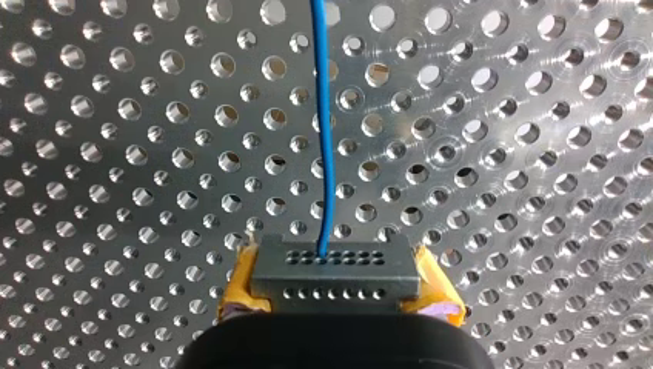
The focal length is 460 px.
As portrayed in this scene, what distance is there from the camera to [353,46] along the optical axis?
17.7 centimetres

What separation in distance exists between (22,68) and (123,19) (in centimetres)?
5.0

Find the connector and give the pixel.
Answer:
(334,269)

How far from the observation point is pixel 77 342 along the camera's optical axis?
256mm

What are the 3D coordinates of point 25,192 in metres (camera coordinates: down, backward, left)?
(-0.002, -0.214, 0.139)

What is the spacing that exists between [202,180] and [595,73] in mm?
163

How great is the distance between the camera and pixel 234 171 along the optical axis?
20.2 cm

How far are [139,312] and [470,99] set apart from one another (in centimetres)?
19.1

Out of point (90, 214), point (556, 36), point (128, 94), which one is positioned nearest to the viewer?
point (556, 36)

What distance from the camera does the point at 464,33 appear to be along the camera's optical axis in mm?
170

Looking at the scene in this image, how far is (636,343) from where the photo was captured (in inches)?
8.89

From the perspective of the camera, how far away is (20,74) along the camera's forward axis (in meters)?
0.189

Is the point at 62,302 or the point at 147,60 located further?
the point at 62,302

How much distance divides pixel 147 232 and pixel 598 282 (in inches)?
8.27

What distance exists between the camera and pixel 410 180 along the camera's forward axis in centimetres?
19.8

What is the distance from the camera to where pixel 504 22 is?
167 mm

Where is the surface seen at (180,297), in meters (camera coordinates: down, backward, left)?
(0.050, -0.234, 0.074)

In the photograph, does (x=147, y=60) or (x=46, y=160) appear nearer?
(x=147, y=60)
